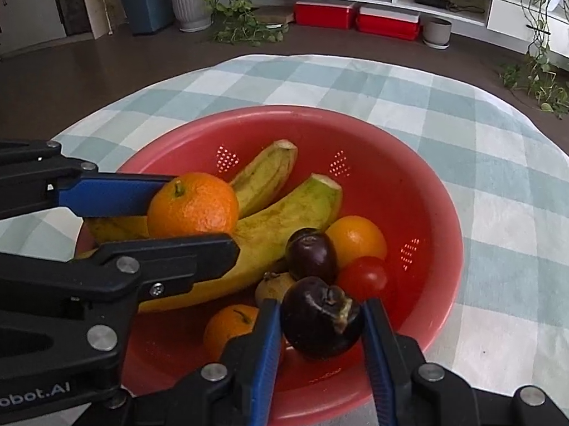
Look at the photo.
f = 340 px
The dark purple mangosteen located at (x=322, y=318) needs to end up where the red tomato located at (x=364, y=277) is; how far left/right, up/down and forward/back should it go by the camera's axes?
Answer:
0.8 inches right, then 0.2 inches up, then 1.8 inches forward
Is a finger opening of 2.1 inches wide enough for the dark purple mangosteen? Write 1 for yes and 0 for no.
Answer:
1
